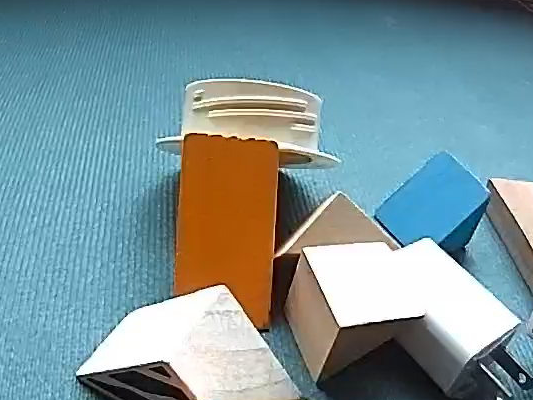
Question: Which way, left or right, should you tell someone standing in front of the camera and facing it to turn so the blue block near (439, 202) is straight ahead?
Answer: left

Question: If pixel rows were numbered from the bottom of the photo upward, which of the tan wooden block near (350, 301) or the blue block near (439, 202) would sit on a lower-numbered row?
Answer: the tan wooden block

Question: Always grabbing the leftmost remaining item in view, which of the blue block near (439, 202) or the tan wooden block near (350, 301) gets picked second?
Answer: the blue block

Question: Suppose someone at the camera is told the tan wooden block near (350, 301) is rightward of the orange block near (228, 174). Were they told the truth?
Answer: yes

